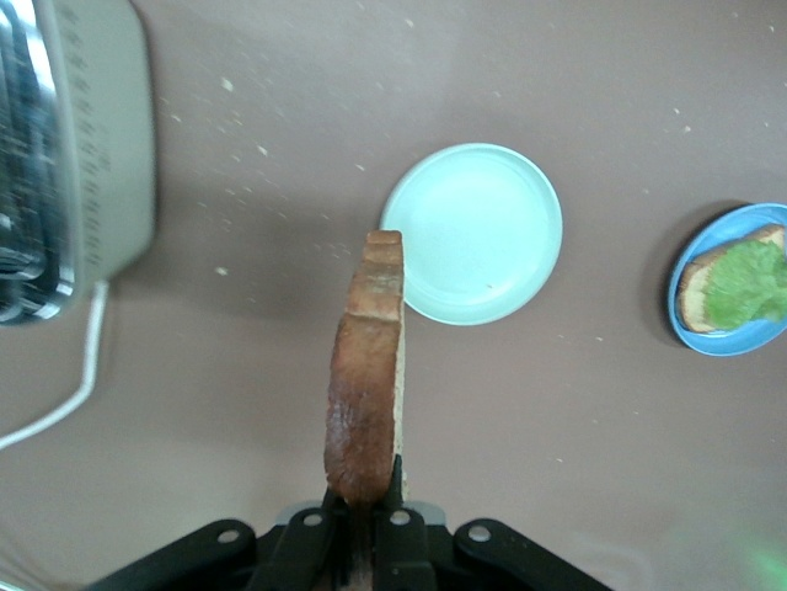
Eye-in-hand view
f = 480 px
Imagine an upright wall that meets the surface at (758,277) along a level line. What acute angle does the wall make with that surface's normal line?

9 deg

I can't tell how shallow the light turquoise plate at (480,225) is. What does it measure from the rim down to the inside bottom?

1.2 cm

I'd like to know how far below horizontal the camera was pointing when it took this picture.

68 deg

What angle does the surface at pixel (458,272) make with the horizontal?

2 deg

